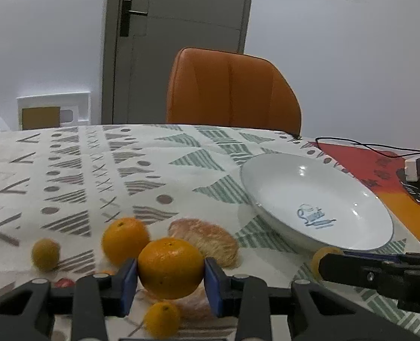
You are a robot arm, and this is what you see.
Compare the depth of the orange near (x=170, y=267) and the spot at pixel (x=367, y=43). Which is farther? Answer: spot at pixel (x=367, y=43)
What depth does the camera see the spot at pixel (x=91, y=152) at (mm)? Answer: 390
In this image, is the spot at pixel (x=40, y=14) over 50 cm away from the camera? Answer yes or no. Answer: yes
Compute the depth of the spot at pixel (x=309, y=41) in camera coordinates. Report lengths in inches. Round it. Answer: 47
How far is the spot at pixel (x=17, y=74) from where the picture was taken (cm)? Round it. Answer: 128
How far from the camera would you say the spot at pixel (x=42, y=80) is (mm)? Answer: 1366
